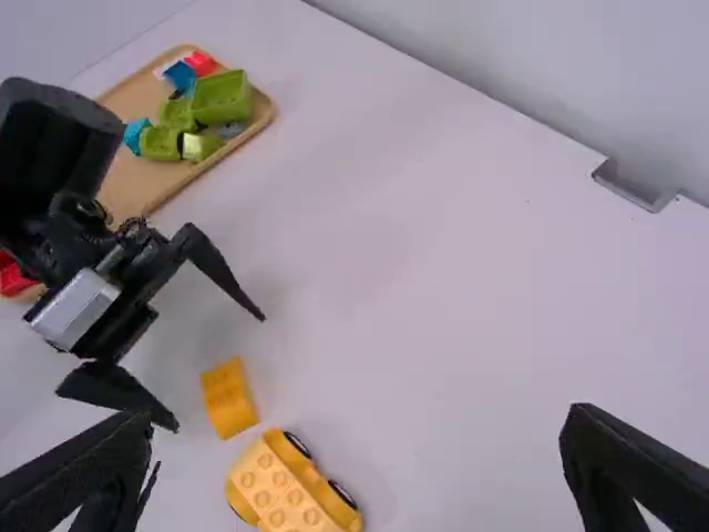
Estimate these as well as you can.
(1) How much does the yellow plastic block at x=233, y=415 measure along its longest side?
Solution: about 5.6 centimeters
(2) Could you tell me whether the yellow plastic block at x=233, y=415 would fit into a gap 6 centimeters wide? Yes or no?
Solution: yes
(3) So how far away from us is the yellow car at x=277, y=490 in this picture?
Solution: about 28.2 centimeters
